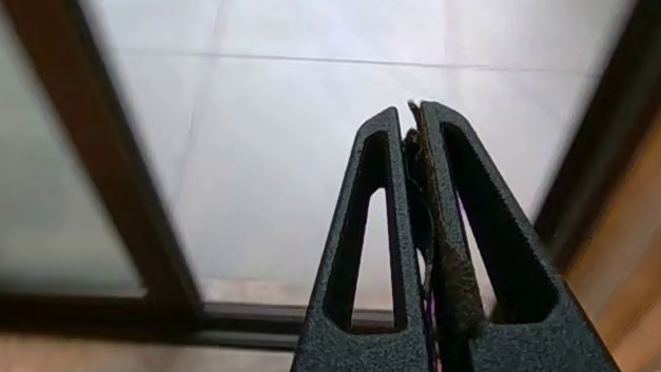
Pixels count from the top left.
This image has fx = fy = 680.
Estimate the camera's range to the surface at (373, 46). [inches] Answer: 70.7 in or so.
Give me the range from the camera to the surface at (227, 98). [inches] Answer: Approximately 67.8 in.
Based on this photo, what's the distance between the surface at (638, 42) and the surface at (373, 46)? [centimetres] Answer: About 120.2 cm apart.
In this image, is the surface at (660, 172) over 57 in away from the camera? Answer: No.
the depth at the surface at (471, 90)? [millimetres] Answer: About 1721 mm from the camera.
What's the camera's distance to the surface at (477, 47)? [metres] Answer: About 1.786 m.
